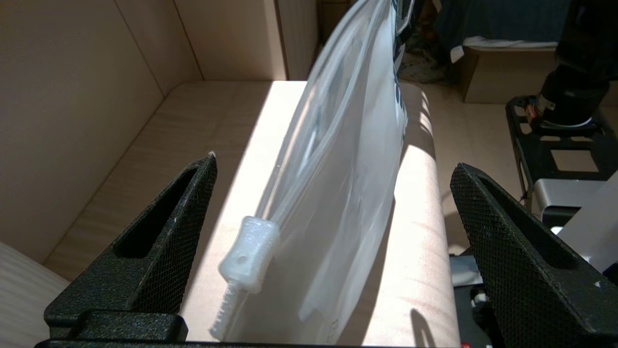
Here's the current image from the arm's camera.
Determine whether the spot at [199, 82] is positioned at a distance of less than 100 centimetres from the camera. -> Yes
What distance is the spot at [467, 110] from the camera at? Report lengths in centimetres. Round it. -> The camera is 137 centimetres from the spot at [467, 110].
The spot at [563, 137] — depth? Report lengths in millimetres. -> The depth is 537 millimetres.
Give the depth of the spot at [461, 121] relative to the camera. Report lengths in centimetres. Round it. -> Close to 133 centimetres.
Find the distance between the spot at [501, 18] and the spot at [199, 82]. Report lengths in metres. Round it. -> 1.07 metres
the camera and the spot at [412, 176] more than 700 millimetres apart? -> No
